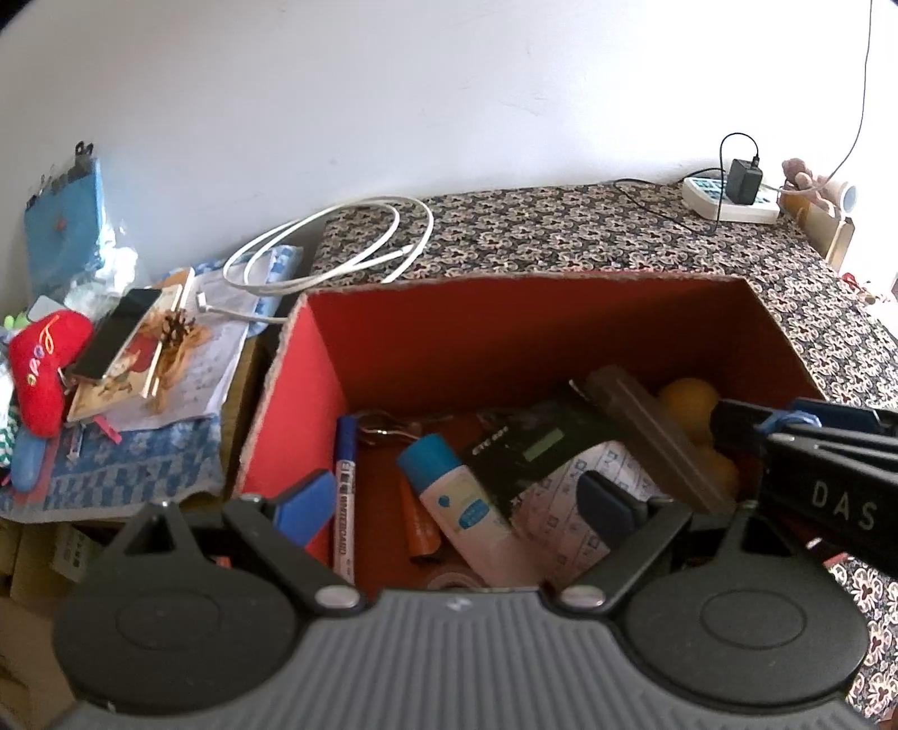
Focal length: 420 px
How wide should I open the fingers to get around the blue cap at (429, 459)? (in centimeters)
3.4 cm

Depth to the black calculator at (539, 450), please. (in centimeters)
25.1 cm

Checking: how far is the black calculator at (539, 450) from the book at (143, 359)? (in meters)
0.431 m

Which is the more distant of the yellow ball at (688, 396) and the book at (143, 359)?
the book

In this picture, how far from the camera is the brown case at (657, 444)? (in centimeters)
23.2 cm

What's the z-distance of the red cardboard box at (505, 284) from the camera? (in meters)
0.230 m

